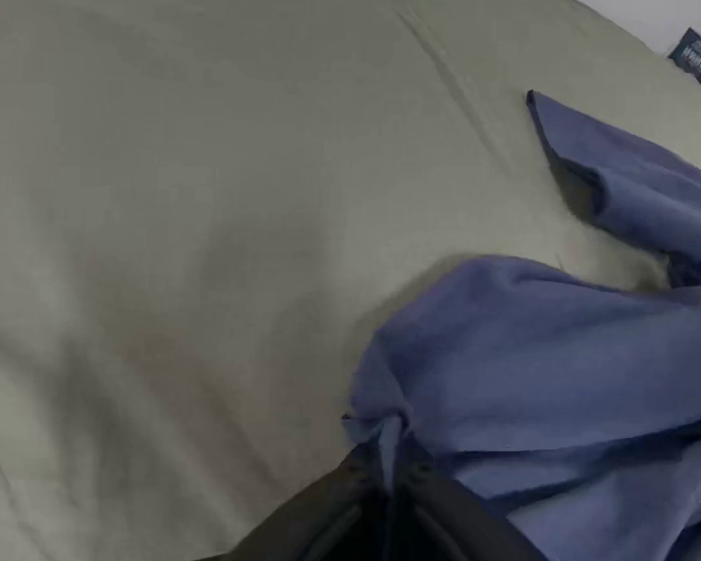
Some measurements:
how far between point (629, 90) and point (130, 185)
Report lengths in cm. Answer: 52.5 centimetres.
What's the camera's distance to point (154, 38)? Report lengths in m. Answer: 0.212 metres.
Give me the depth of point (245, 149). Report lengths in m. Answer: 0.170 metres.
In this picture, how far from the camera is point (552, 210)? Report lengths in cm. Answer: 18.8 centimetres.
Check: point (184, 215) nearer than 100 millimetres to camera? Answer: No.
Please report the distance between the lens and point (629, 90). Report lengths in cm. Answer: 33.7 centimetres.
